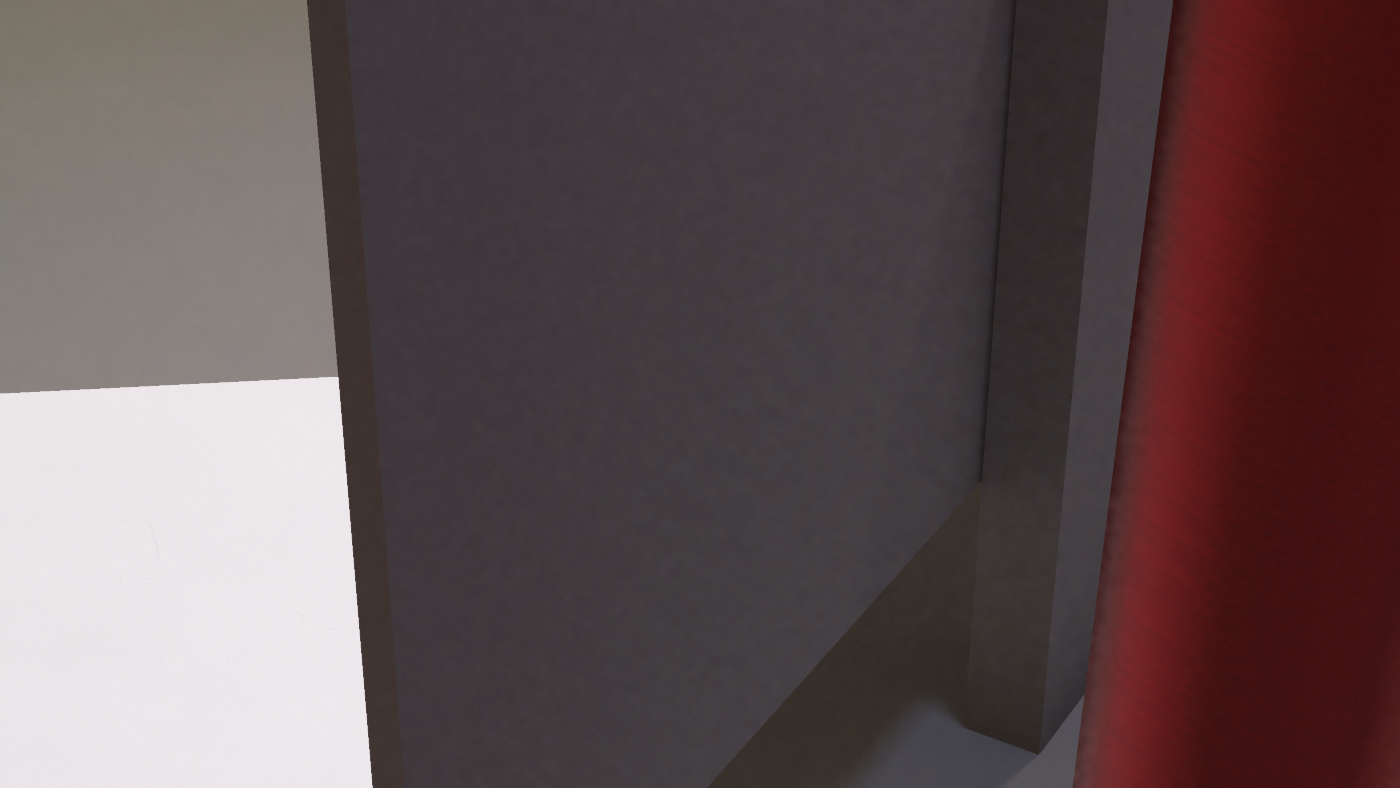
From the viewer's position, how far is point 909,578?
882 mm

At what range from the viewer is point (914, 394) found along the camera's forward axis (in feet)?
2.319

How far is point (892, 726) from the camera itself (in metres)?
0.818

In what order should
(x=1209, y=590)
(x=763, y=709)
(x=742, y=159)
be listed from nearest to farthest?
(x=1209, y=590) < (x=742, y=159) < (x=763, y=709)

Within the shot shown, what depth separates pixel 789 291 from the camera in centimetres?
61.9

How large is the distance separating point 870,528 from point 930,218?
85 millimetres

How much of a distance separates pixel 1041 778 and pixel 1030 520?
3.35 inches

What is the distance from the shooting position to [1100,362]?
751 millimetres

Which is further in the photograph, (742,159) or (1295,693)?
(742,159)

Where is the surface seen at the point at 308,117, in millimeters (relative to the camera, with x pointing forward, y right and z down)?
(2854, -418, -295)

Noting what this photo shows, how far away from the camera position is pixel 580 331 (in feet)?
1.761

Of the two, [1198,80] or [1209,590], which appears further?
[1209,590]

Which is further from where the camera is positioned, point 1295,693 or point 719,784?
point 719,784

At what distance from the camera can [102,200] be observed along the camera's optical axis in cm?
269.6

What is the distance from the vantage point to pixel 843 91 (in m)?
0.614

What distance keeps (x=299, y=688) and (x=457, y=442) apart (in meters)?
0.361

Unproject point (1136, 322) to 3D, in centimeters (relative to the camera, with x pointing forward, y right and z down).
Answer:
(30.5, 5.0, -0.8)

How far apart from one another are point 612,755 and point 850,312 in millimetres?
126

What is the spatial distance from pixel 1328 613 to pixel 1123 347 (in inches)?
18.47

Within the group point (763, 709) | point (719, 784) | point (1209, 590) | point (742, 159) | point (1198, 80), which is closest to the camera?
point (1198, 80)

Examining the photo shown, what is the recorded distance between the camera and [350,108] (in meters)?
0.446

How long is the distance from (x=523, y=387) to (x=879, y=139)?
0.500 ft

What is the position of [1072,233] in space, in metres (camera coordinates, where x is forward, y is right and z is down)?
(0.712, 0.099, -0.043)
